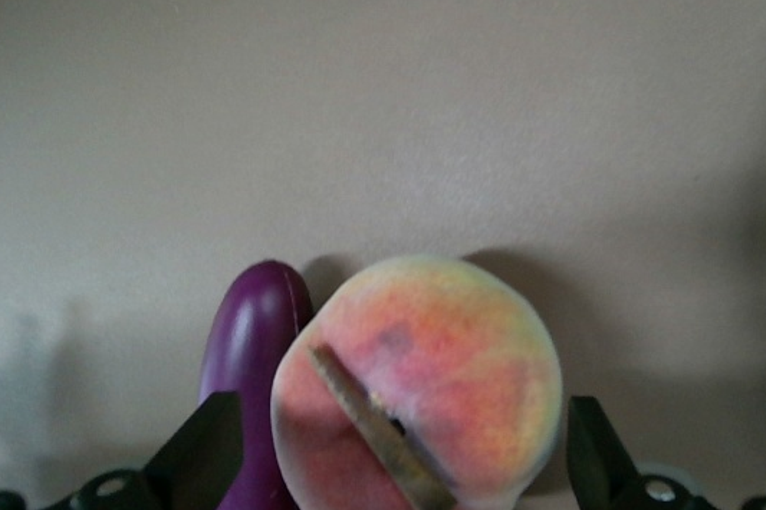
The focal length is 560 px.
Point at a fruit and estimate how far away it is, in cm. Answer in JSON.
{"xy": [447, 352], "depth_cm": 12.5}
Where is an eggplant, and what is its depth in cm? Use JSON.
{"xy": [265, 309], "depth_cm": 17.3}
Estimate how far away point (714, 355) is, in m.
0.164
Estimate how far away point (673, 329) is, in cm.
16.9
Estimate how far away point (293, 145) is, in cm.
21.8
